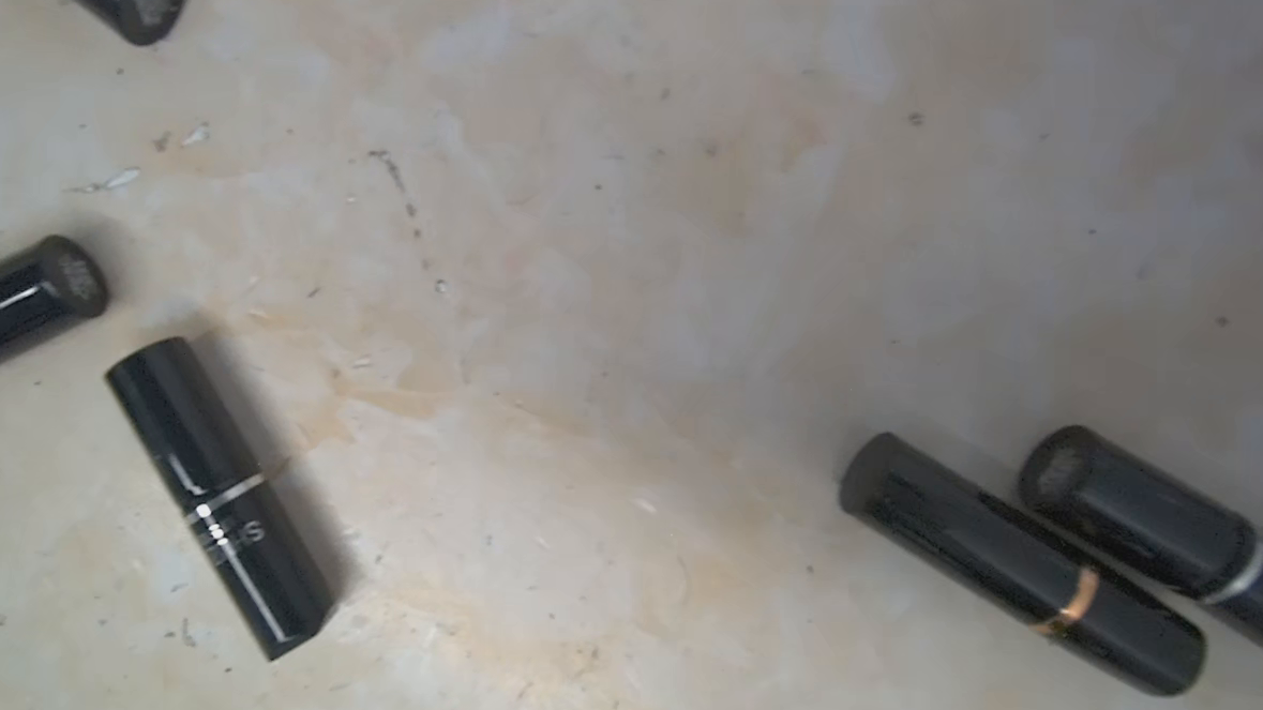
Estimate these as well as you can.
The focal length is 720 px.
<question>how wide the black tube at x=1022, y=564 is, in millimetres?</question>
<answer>19 millimetres</answer>
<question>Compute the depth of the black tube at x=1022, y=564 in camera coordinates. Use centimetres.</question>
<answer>15.3 centimetres</answer>
